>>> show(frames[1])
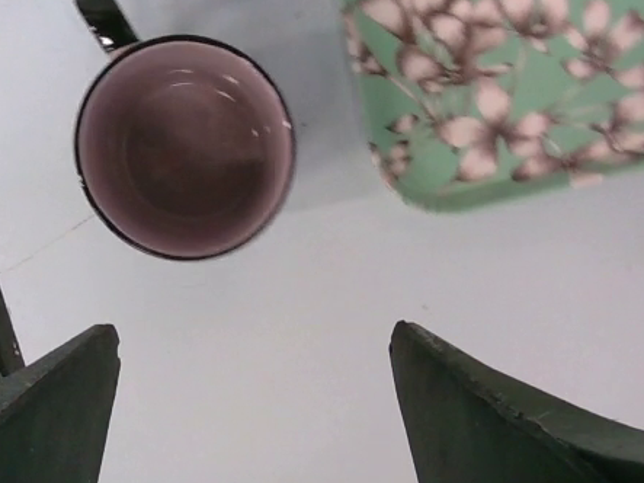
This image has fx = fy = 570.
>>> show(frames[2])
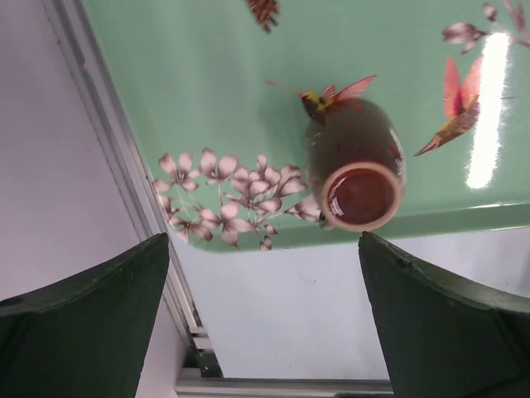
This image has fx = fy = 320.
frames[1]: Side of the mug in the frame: left.
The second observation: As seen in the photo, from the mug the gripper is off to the left.
